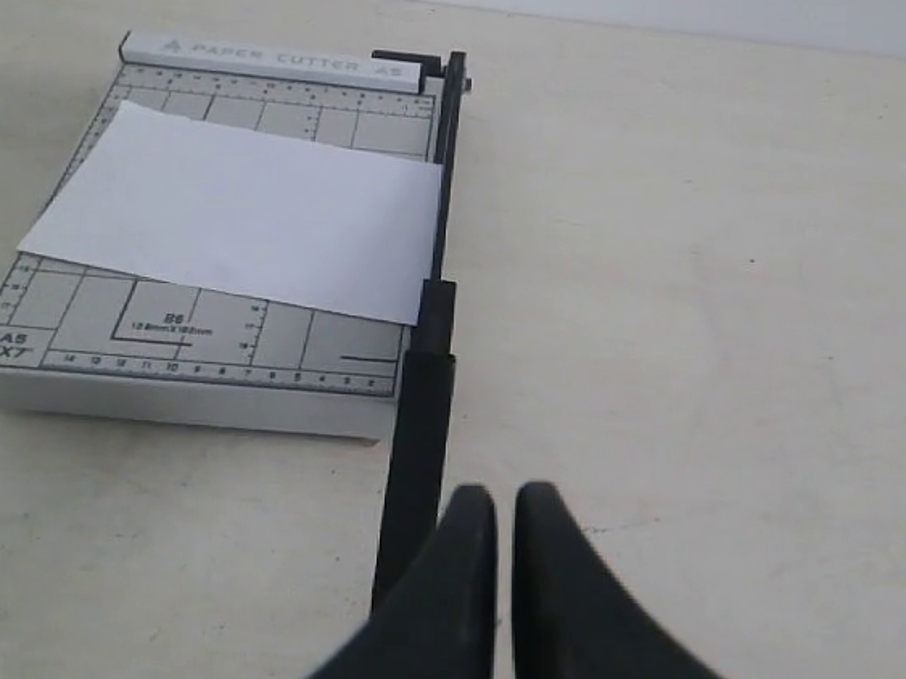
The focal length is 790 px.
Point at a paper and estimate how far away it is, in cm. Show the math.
Location: (177, 200)
Edge pixels: (75, 177), (431, 249)
Span in pixels = √((431 - 75)² + (249 - 177)²) = 363 px
True span ≈ 17.6 cm
Distance = focal length · true span / span in pixels = 790 · 17.6 / 363 = 38.3 cm
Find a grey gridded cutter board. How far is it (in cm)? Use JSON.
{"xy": [95, 341], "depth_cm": 33.1}
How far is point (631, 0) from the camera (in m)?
0.568
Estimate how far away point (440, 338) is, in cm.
30.3
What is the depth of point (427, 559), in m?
0.093
